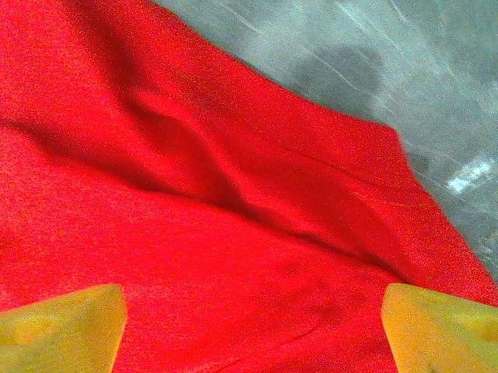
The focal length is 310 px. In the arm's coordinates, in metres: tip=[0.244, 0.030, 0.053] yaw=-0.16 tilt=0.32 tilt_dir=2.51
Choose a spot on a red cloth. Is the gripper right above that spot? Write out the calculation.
Red cloth: at (254, 215)
Going straight down, the gripper lands at: (276, 245)
Gap right in the image: about -0.010 m
Gap up in the image: about 0.011 m
Image right, in the arm's axes = (cos(yaw), sin(yaw)) = (cos(-0.16), sin(-0.16)) = (0.987, -0.159)
Image up, in the arm's axes = (-sin(yaw), cos(yaw)) = (0.159, 0.987)
Move = gap right * image right + gap up * image up = -0.010 * (0.987, -0.159) + 0.011 * (0.159, 0.987) = (-0.008, 0.012) m
New position = tip + move = (0.244, 0.030) + (-0.008, 0.012) = (0.236, 0.042) m
Length of the move = sqrt((-0.008)^2 + 0.012^2) = 0.014 m
Lined up (within 0.02 m)? 0.014 < 0.02, so yes
